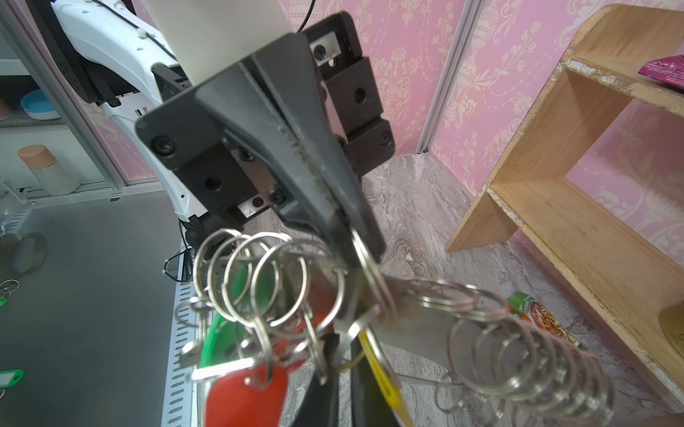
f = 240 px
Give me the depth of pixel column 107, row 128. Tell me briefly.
Approximately 58.3 cm.
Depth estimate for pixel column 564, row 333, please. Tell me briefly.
Estimated at 49.8 cm.
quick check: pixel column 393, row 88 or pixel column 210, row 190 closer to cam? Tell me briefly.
Pixel column 210, row 190, it seems.
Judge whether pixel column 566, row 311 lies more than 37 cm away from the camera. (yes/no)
yes
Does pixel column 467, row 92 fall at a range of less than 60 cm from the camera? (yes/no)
no
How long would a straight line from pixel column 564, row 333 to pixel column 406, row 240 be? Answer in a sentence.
It comes to 36.3 cm.
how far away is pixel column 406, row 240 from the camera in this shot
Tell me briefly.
Estimated at 64.0 cm.
